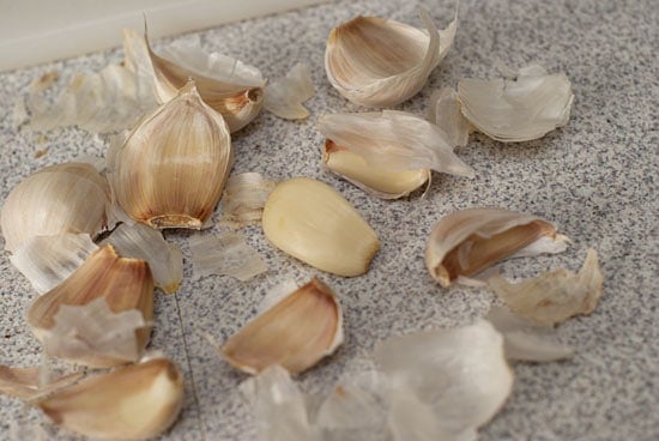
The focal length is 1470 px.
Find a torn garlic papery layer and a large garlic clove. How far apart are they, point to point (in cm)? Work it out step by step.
Torn garlic papery layer: at (394, 142), depth ~ 31.3 cm
Large garlic clove: at (174, 164), depth ~ 31.4 cm
Difference across the image ~ 4.7 cm
Depth difference = 31.4 - 31.3 = 0.1 cm
Straight-line distance = sqrt(difference across the image**2 + depth difference**2) = sqrt(4.7**2 + 0.1**2) = 4.7 cm
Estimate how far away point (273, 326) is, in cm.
28.9
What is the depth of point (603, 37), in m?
0.35
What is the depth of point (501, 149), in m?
0.33
